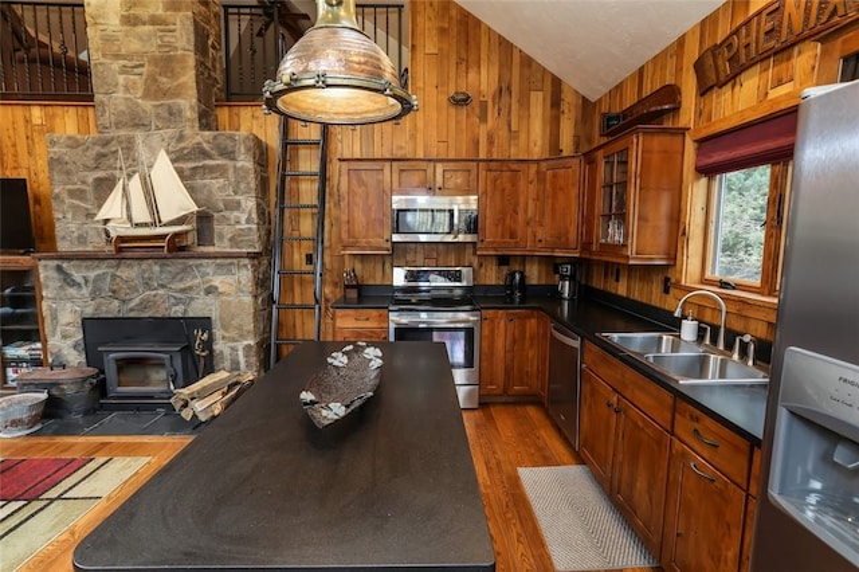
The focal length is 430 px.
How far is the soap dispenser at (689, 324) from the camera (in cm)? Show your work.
Edges: (691, 311), (688, 341)
Physical size: about 17.2 cm
Size in the image = sqrt((691 - 688)^2 + (341 - 311)^2) = 30 px
Distance from the camera = focal length * physical size / size in the image = 430 * 17.2 / 30 = 246.5 cm
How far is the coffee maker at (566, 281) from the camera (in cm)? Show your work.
Edges: (567, 261), (567, 300)
Physical size: about 36.1 cm
Size in the image = 300 - 261 = 39 px
Distance from the camera = focal length * physical size / size in the image = 430 * 36.1 / 39 = 398.0 cm
